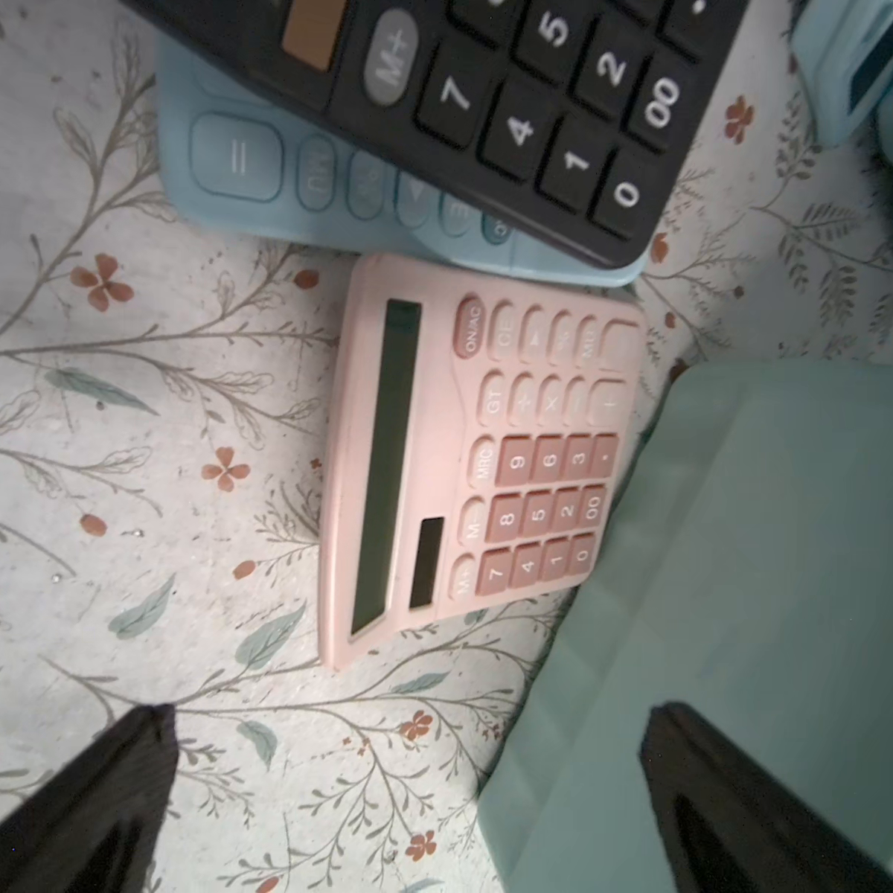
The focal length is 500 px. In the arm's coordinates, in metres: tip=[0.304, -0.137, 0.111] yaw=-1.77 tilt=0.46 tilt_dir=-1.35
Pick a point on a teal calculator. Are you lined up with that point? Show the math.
Teal calculator: pixel (257, 175)
Where the gripper would land: (321, 579)
Gap right in the picture ≈ -0.005 m
Gap up in the picture ≈ 0.103 m
Picture right, in the arm's axes = (cos(yaw), sin(yaw)) = (cos(-1.77), sin(-1.77)) = (-0.198, -0.980)
Picture up, in the arm's axes = (-sin(yaw), cos(yaw)) = (0.980, -0.198)
Move = gap right * picture right + gap up * picture up = -0.005 * (-0.198, -0.980) + 0.103 * (0.980, -0.198) = (0.102, -0.015) m
Goal = tip + move = (0.304, -0.137) + (0.102, -0.015) = (0.406, -0.152) m
Distance to move = sqrt(0.102^2 + (-0.015)^2) = 0.103 m
Lined up (within 0.02 m)? 0.103 >= 0.02, so no
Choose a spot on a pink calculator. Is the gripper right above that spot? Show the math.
Pink calculator: pixel (490, 373)
Where the gripper would land: (321, 579)
Gap right in the picture ≈ 0.067 m
Gap up in the picture ≈ 0.048 m
Picture right, in the arm's axes = (cos(yaw), sin(yaw)) = (cos(-1.77), sin(-1.77)) = (-0.198, -0.980)
Picture up, in the arm's axes = (-sin(yaw), cos(yaw)) = (0.980, -0.198)
Move = gap right * picture right + gap up * picture up = 0.067 * (-0.198, -0.980) + 0.048 * (0.980, -0.198) = (0.034, -0.075) m
Goal = tip + move = (0.304, -0.137) + (0.034, -0.075) = (0.338, -0.212) m
Distance to move = sqrt(0.034^2 + (-0.075)^2) = 0.082 m
Lined up (within 0.02 m)? 0.082 >= 0.02, so no
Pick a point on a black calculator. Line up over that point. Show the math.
Black calculator: pixel (534, 103)
Where the gripper would land: (321, 579)
Gap right in the picture ≈ 0.053 m
Gap up in the picture ≈ 0.115 m
Picture right, in the arm's axes = (cos(yaw), sin(yaw)) = (cos(-1.77), sin(-1.77)) = (-0.198, -0.980)
Picture up, in the arm's axes = (-sin(yaw), cos(yaw)) = (0.980, -0.198)
Move = gap right * picture right + gap up * picture up = 0.053 * (-0.198, -0.980) + 0.115 * (0.980, -0.198) = (0.102, -0.075) m
Goal = tip + move = (0.304, -0.137) + (0.102, -0.075) = (0.406, -0.212) m
Distance to move = sqrt(0.102^2 + (-0.075)^2) = 0.127 m
Lined up already (within 0.02 m)? 0.127 >= 0.02, so no
